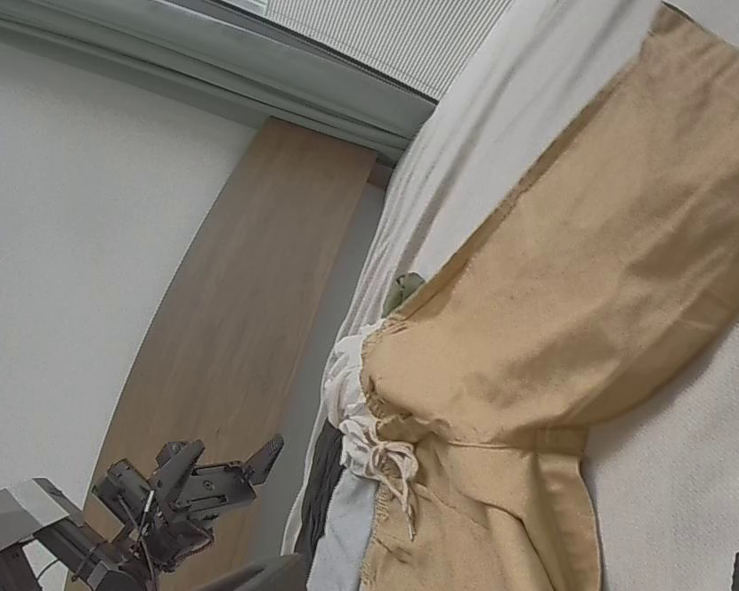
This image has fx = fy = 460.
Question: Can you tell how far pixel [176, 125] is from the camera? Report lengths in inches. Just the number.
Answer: 58.4

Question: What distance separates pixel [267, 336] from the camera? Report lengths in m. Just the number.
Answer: 1.214

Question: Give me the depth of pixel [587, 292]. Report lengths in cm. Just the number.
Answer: 23.6

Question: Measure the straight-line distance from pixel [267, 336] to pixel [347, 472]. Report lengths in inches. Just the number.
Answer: 26.9

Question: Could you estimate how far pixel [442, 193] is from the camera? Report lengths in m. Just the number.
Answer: 0.701

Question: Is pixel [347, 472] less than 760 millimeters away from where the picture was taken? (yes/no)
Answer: Yes.

